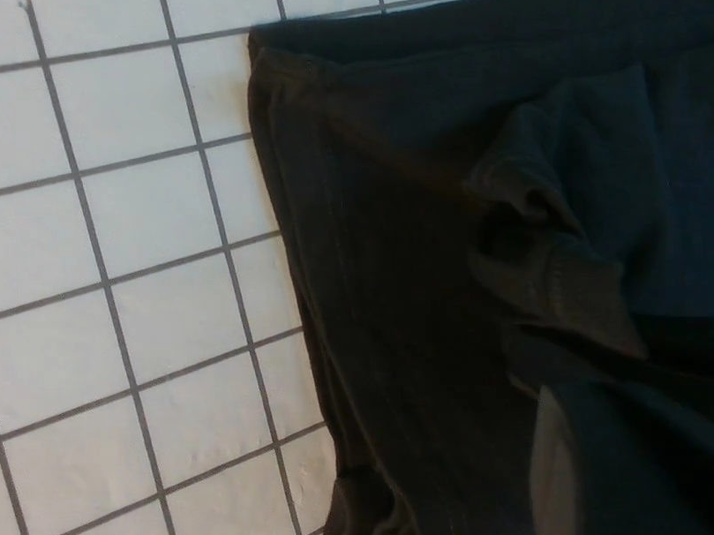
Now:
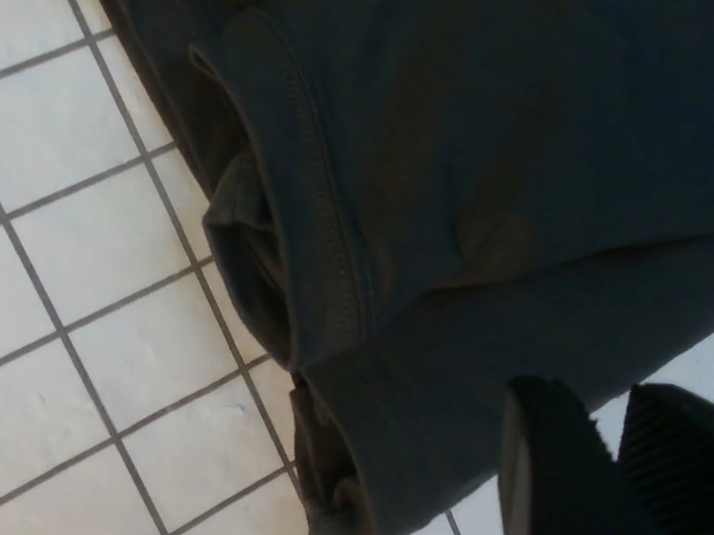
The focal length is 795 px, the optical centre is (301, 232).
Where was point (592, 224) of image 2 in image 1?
out of view
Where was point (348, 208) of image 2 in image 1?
out of view
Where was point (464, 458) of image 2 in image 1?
out of view
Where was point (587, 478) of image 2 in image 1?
on the gripper
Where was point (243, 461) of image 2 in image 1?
out of view
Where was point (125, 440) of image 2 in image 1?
out of view
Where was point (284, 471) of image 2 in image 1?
out of view
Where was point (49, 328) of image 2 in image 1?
out of view
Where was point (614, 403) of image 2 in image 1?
out of view
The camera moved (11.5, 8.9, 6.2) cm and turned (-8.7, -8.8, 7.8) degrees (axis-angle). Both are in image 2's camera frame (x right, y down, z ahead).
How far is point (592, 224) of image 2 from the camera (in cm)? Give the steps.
Same point in image 1: out of view, so can't triangulate
Depth ≈ 24.8 cm
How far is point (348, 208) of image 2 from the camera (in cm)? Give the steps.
Same point in image 1: out of view, so can't triangulate
Depth ≈ 22.4 cm
